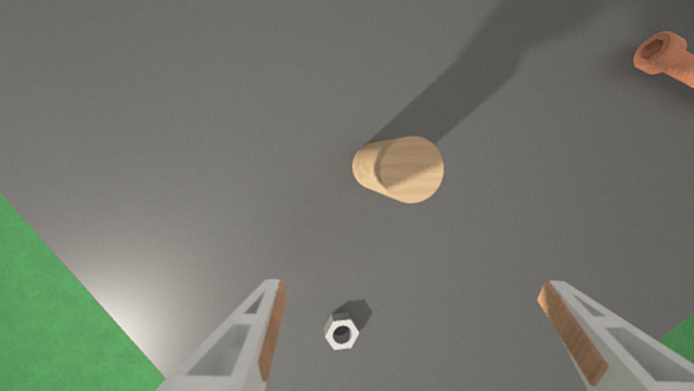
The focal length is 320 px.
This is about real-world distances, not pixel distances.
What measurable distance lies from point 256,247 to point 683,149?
1.069 feet

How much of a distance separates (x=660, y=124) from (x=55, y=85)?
1.303ft

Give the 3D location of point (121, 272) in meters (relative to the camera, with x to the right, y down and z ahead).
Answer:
(-0.132, 0.045, 0.188)

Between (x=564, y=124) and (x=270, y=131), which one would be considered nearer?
(x=270, y=131)

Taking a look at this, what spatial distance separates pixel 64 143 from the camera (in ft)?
0.575

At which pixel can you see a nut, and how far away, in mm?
[343,338], 212 mm

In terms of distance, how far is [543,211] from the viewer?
232 millimetres

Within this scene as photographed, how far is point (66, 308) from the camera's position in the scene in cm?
104.0

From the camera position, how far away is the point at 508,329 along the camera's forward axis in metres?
0.238

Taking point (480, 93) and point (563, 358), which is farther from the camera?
point (563, 358)

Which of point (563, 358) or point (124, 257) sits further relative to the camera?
point (563, 358)

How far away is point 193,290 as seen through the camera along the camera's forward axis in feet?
0.643

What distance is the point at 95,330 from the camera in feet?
3.487

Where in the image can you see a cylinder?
(400, 168)

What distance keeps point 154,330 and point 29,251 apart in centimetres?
119.5

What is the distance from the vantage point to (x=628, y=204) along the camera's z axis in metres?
0.244

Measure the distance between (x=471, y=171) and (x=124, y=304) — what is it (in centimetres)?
23.3

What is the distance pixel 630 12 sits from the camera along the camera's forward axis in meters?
0.225

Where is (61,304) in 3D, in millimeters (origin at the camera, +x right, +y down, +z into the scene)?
(-924, 352, 1036)
